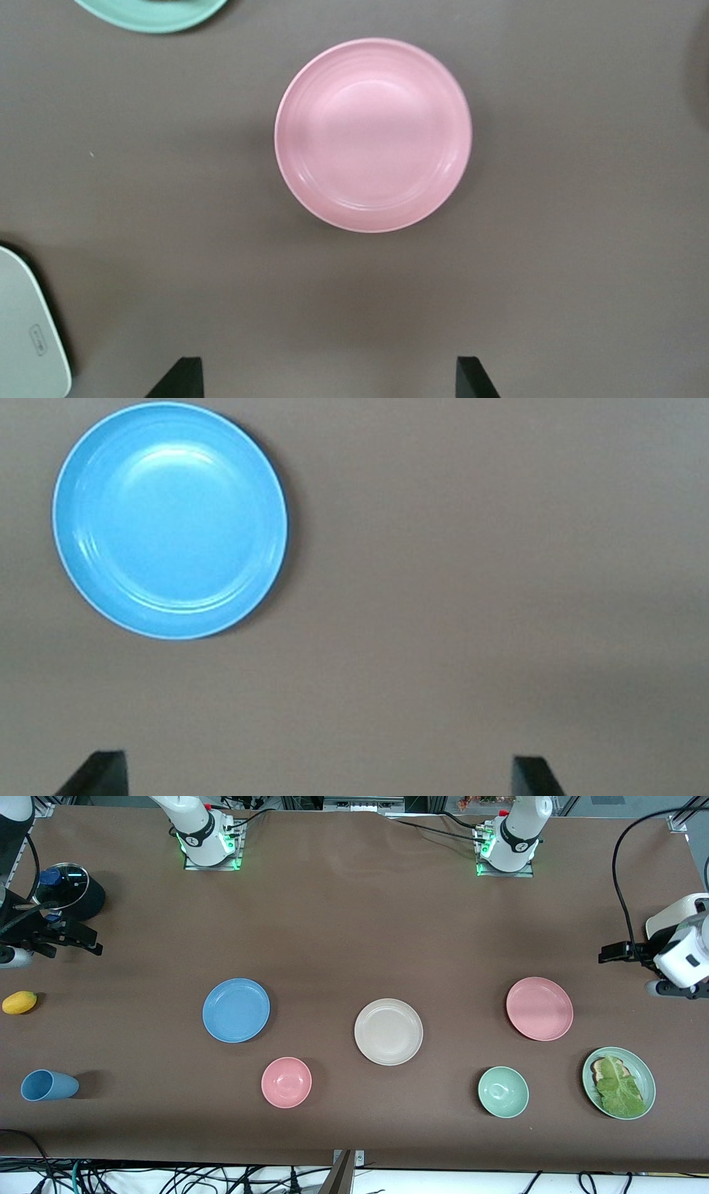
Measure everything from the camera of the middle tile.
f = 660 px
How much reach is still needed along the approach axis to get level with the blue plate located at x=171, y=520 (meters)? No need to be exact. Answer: 0.40
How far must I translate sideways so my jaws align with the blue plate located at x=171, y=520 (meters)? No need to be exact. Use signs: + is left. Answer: 0.15
